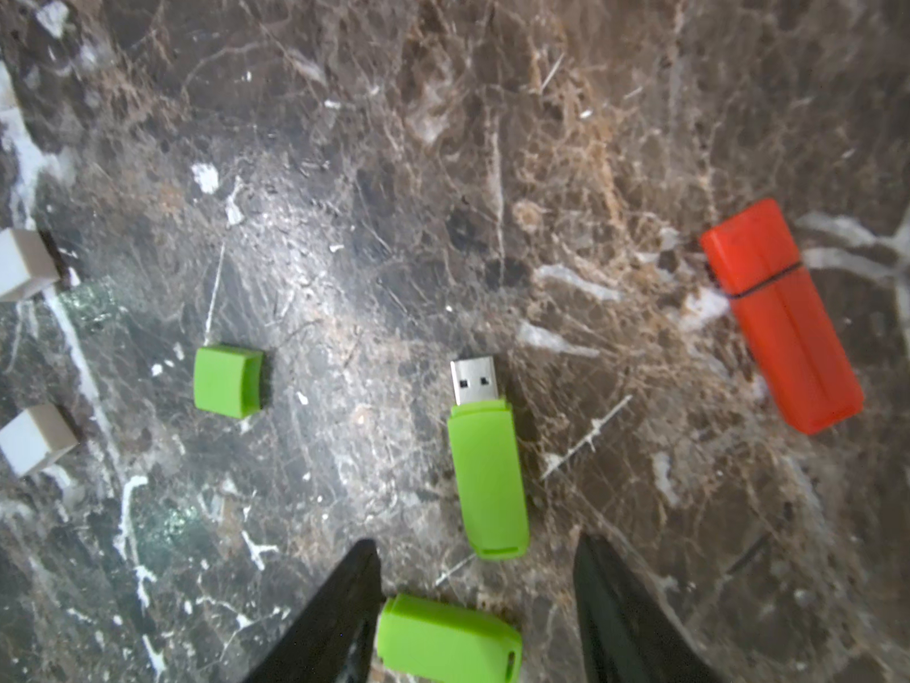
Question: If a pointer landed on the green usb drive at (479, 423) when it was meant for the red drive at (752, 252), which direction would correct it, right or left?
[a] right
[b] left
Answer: a

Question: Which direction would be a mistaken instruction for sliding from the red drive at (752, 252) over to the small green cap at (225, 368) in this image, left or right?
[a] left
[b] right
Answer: b

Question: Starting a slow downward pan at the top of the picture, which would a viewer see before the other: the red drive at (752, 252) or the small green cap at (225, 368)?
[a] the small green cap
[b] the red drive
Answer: b

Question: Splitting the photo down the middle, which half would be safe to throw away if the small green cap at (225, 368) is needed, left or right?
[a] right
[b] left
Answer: a

